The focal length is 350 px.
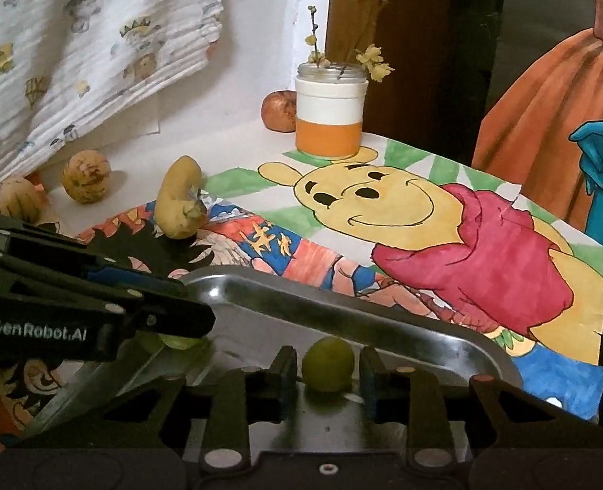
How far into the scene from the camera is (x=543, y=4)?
365mm

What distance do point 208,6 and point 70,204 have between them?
0.885 ft

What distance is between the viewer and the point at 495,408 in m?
0.063

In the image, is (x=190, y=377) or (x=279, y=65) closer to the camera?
(x=190, y=377)

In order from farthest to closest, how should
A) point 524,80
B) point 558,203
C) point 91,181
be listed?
1. point 558,203
2. point 524,80
3. point 91,181

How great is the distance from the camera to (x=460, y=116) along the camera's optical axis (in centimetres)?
56.9

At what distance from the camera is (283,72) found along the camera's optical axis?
0.510m

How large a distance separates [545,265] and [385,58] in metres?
0.343

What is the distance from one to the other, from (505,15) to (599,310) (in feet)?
1.595

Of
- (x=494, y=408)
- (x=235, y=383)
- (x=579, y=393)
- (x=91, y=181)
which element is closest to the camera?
(x=494, y=408)

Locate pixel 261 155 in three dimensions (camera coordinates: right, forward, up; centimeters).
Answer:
(-4.8, 41.7, 10.6)

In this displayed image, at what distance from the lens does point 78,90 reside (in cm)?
30.0

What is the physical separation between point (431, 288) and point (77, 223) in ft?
0.997

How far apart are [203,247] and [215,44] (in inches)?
10.99

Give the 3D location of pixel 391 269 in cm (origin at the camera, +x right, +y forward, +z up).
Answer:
(6.2, 24.2, -1.7)

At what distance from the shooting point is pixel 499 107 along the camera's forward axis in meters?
0.506

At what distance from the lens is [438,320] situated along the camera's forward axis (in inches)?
6.98

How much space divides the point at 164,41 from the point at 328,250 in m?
0.304

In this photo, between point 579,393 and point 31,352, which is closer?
point 31,352

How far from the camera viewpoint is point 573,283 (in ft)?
0.783

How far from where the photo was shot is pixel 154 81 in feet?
1.161

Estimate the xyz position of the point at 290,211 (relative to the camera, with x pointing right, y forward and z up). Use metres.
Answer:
(-0.010, 0.308, 0.029)

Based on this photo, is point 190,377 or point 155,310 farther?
point 190,377
